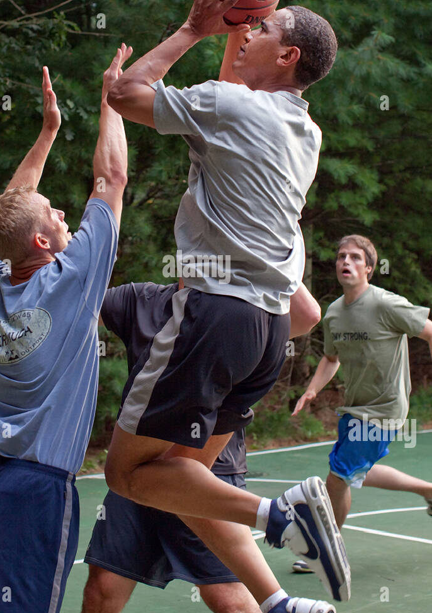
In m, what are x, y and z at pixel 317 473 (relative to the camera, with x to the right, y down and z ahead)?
(0.92, 1.51, 8.66)

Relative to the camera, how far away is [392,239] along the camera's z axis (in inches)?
479

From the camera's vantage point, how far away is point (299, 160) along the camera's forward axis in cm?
315

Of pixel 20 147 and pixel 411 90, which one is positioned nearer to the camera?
pixel 20 147

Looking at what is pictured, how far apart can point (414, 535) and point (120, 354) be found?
165 inches

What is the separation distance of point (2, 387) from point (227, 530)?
99 centimetres

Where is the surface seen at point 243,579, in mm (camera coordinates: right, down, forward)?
(92, 917, 3205)

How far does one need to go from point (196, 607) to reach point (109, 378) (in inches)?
176

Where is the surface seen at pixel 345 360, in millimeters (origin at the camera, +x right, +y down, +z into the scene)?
(812, 336, 6002)

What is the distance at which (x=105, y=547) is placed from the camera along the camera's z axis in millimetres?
3408

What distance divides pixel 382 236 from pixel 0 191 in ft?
17.2

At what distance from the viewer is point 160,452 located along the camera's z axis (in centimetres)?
308

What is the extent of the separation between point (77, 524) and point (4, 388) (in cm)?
44

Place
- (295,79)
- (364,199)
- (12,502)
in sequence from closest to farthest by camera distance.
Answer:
1. (12,502)
2. (295,79)
3. (364,199)

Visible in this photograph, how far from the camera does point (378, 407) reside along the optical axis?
226 inches

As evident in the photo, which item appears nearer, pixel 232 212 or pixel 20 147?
pixel 232 212

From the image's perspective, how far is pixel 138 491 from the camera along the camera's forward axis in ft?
10.1

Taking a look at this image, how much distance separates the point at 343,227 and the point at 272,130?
933cm

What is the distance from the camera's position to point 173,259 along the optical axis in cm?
852

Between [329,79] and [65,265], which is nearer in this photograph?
[65,265]

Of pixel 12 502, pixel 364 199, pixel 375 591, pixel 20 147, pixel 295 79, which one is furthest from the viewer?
pixel 364 199

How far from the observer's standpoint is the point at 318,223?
12.1 meters

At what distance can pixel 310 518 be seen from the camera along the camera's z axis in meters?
3.00
